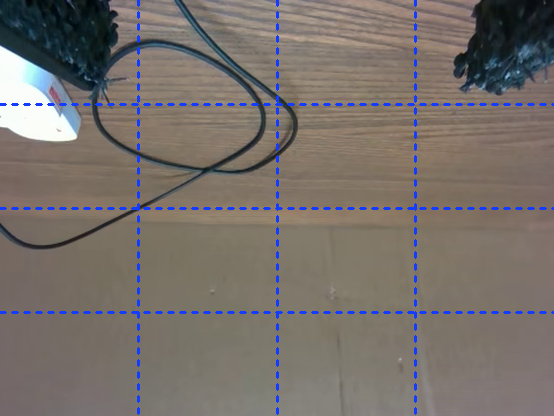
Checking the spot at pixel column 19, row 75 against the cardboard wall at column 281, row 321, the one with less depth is the spot at pixel column 19, row 75.
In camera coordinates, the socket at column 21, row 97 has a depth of 0.282 m.
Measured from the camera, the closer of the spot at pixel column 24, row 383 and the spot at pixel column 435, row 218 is the spot at pixel column 24, row 383.
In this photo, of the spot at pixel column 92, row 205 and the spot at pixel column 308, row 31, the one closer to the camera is the spot at pixel column 308, row 31.
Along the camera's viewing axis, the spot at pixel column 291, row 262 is 0.622 m out.
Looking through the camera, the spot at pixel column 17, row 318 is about 0.541 m away.
